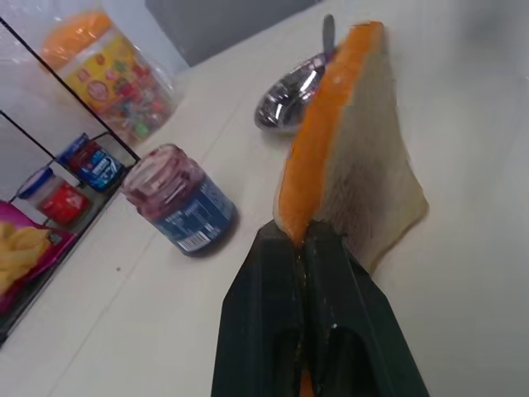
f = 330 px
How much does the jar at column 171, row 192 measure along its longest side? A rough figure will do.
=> 8 cm
